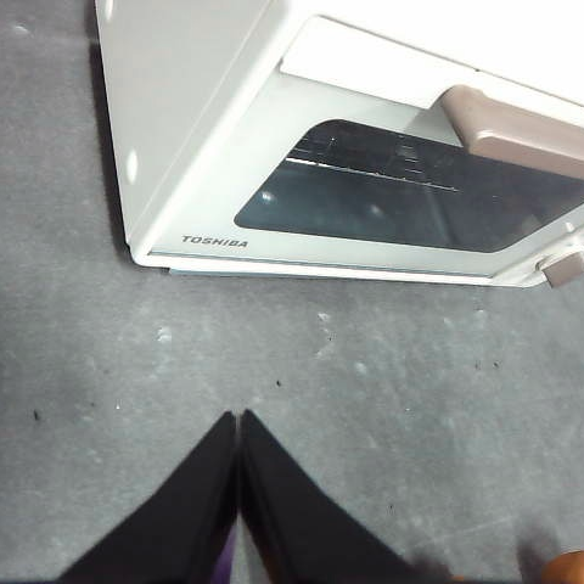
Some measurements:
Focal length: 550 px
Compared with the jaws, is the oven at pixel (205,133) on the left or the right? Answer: Confirmed: left.
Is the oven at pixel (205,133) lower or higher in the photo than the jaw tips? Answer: In the photo, the oven at pixel (205,133) appears higher than the jaw tips.
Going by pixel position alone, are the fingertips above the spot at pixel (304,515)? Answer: Yes.
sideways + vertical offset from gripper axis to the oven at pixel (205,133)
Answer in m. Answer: Shift 0.016m to the left and 0.052m up.
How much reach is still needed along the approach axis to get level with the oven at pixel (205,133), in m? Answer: I'd say 0.137m.
